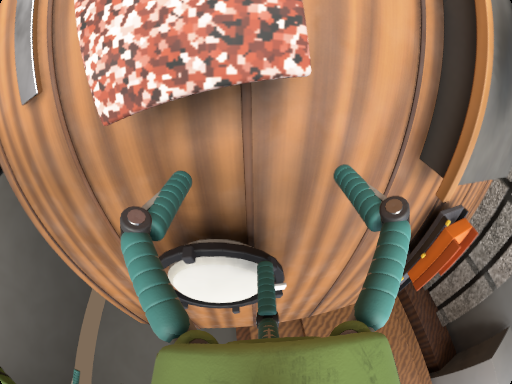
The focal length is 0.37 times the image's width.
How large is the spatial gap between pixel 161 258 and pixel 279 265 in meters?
0.119

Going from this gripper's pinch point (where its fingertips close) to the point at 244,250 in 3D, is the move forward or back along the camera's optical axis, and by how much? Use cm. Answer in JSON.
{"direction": "forward", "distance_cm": 3.5}

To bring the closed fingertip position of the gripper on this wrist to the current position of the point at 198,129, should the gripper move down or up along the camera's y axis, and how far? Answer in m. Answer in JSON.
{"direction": "up", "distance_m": 0.065}

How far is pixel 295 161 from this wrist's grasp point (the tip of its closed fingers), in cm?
6.9

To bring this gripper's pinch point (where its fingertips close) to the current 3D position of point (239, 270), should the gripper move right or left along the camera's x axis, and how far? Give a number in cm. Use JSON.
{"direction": "left", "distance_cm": 2.2}

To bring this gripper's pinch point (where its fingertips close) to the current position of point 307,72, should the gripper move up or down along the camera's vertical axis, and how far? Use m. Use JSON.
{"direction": "up", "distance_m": 0.067}

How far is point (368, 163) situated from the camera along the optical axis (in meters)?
0.185

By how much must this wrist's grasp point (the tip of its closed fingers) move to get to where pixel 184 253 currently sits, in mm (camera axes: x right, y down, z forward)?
(-66, 38, 19)

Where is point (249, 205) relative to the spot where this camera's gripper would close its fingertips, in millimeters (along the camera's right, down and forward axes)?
(-12, 0, 65)

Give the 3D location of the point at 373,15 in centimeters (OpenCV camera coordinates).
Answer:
(10.1, -15.1, 9.1)

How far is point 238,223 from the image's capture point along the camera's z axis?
0.214 meters

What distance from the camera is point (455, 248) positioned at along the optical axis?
7.45 inches

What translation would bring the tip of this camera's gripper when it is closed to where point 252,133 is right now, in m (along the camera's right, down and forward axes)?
(-0.008, -0.062, 0.024)

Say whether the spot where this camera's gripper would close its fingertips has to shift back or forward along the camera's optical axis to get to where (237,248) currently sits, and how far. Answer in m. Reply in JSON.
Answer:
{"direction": "forward", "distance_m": 0.034}

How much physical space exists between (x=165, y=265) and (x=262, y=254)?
0.096 meters

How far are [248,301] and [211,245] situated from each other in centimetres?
13.8

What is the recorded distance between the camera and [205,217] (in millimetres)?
203

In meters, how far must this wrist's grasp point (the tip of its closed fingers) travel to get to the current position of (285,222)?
0.100

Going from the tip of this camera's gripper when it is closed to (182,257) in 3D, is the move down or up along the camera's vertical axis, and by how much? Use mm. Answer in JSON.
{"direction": "down", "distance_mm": 40}

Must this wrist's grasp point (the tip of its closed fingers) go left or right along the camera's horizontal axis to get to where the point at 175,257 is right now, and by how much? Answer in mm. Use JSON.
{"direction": "left", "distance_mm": 79}
